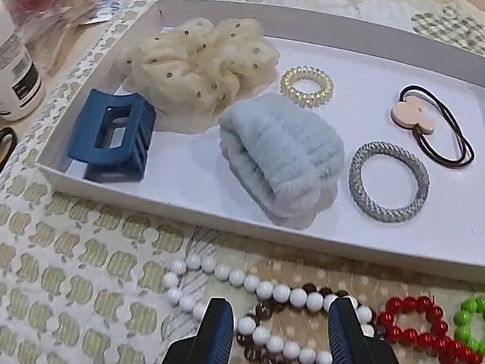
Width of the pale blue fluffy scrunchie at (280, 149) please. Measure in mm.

64mm

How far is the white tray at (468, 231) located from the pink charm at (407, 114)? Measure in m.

0.101m

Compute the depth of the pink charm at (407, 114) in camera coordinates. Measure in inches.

10.6in

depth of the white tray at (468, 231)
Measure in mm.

231mm

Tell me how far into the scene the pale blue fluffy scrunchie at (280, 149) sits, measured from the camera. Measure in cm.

20.4cm

